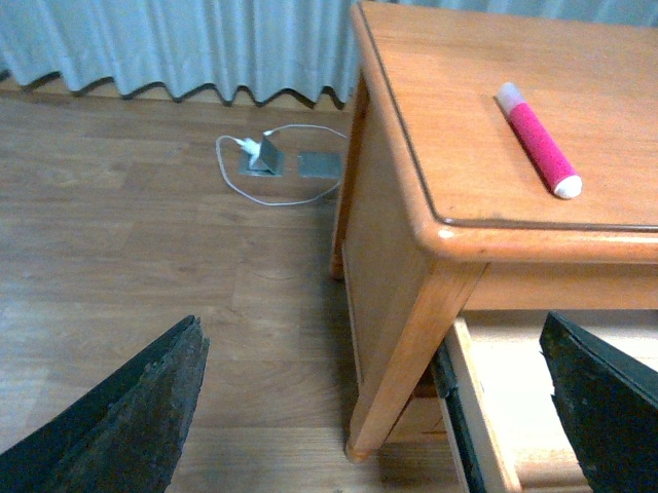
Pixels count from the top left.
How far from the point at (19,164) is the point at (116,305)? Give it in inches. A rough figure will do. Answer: Straight-line distance, the point at (116,305) to the point at (19,164): 24 inches.
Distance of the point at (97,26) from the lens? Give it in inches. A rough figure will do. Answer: The picture puts the point at (97,26) at a depth of 47 inches.
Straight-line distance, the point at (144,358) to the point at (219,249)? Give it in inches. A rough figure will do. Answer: The actual distance between the point at (144,358) and the point at (219,249) is close to 35 inches.
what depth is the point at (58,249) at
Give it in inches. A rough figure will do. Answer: The depth at the point at (58,249) is 35 inches.
